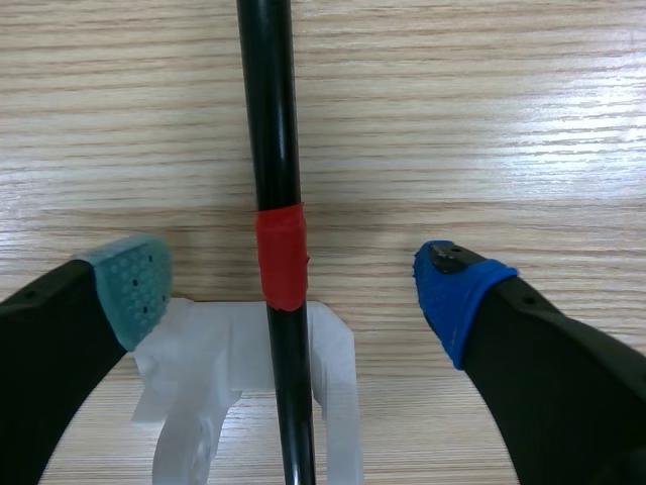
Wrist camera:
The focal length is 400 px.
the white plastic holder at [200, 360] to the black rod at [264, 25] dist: 106 mm
